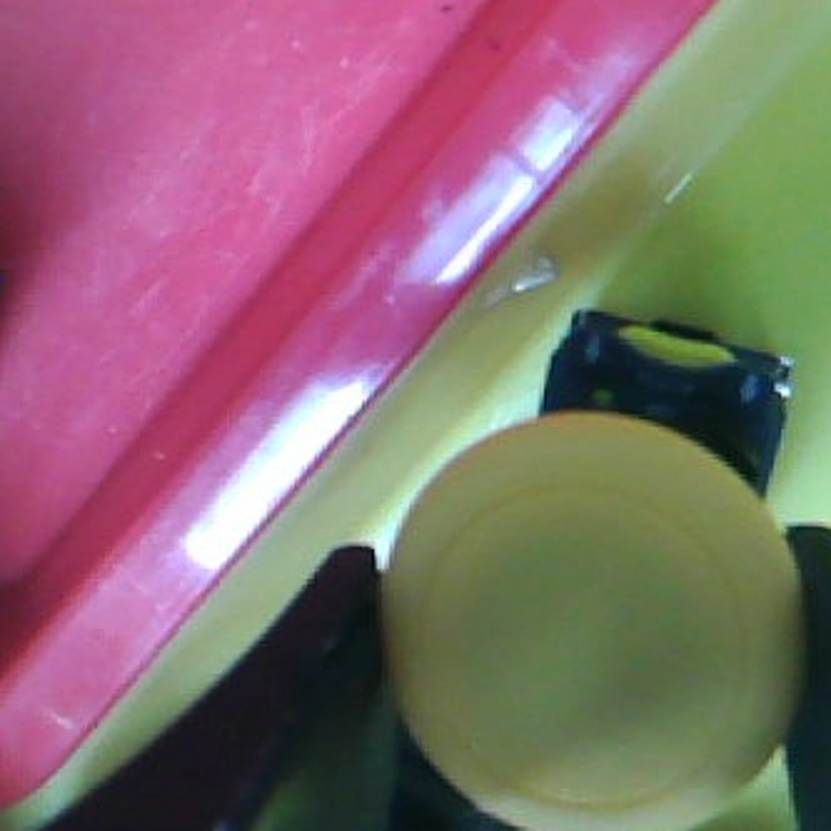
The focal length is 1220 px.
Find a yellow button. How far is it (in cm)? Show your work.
Location: (592, 585)
Opposite edges: (385, 627), (799, 627)
Size in pixels = 799 − 385 = 414 px
Actual size ≈ 3.5 cm
Depth = focal length × actual size / size in pixels = 1220 × 3.5 / 414 = 10.3 cm
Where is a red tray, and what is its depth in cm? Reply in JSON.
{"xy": [215, 31], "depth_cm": 17.1}
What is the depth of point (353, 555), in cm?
11.1
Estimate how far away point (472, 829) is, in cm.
14.8
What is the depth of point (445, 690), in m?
0.104
